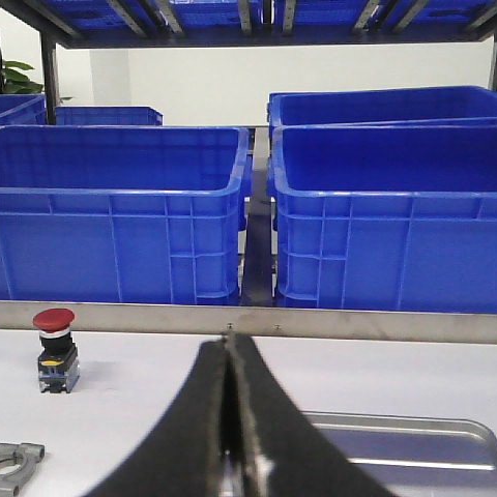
Work out how the tool tip must move in its own frame to touch the metal tray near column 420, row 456.
Options: left by 6.1 inches, up by 9.2 inches, forward by 8.8 inches | right by 6.1 inches, down by 9.2 inches, forward by 8.8 inches | right by 6.1 inches, up by 9.2 inches, forward by 8.8 inches | left by 6.1 inches, down by 9.2 inches, forward by 8.8 inches

right by 6.1 inches, down by 9.2 inches, forward by 8.8 inches

